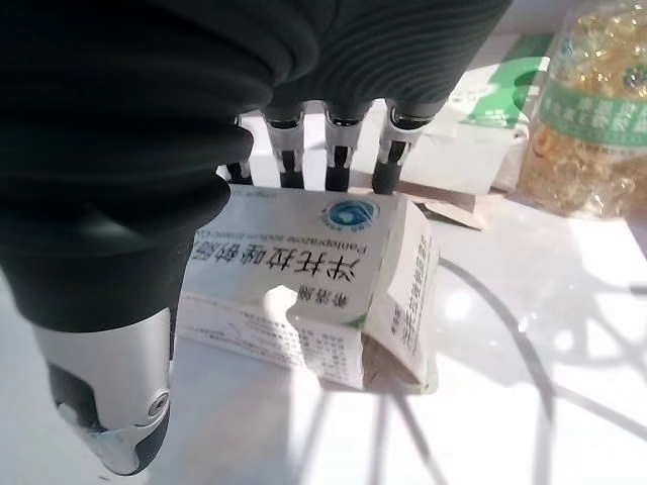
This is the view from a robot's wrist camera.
What's the distance to pixel (47,124) from the camera position (m)? Leave out the unit. Answer: 0.034
is the camera less than 0.071 m away from pixel (22,129)
Answer yes or no. Answer: Yes.
I need to know: is pixel (62,140) over 0.062 m from the camera? Answer yes or no. Answer: No.
What's the distance between pixel (22,129) and pixel (62,140) (m)? Leave out the unit. Answer: 0.004
